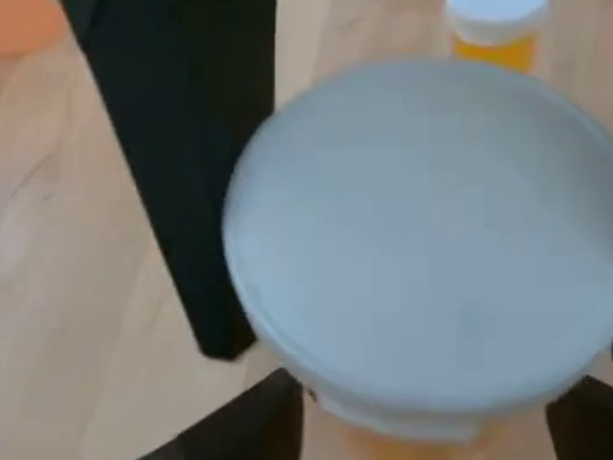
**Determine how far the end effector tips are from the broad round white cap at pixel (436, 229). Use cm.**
5.8

